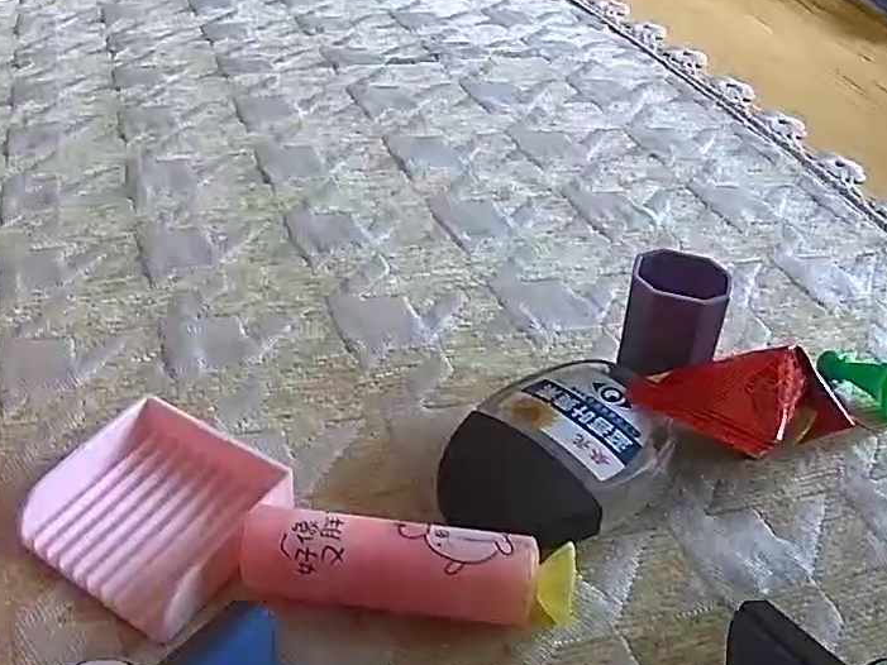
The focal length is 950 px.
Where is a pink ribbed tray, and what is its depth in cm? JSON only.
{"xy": [146, 517], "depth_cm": 18.0}
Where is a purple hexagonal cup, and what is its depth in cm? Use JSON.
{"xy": [680, 309], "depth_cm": 19.5}
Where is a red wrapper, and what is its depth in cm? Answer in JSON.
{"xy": [747, 393], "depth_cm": 19.2}
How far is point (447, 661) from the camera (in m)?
0.164
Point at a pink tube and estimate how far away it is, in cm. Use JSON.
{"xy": [386, 561], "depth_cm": 16.2}
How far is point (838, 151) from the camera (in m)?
0.346
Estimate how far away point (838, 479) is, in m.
0.207
